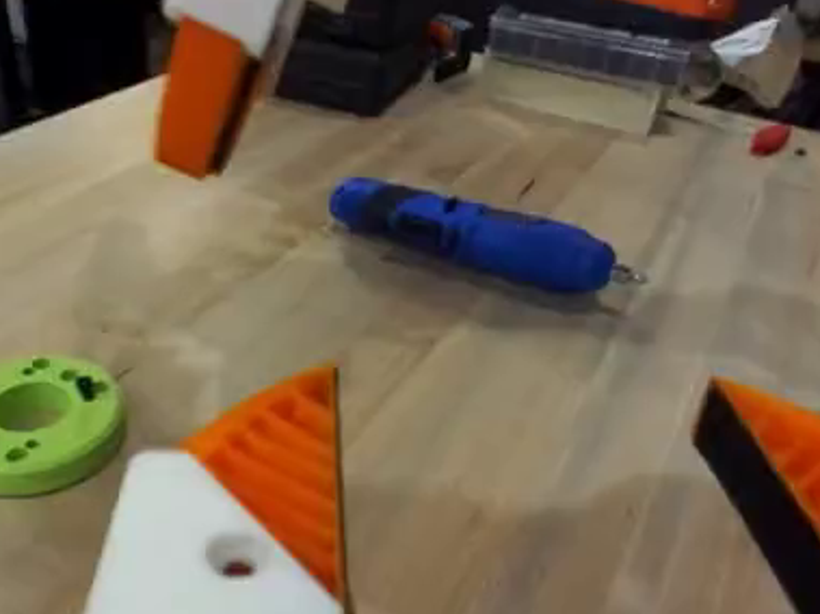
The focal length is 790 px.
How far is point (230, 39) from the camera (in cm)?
25.2
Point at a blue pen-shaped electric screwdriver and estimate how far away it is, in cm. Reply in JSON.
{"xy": [539, 251], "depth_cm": 52.3}
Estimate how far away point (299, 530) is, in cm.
15.5
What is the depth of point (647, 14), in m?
0.774
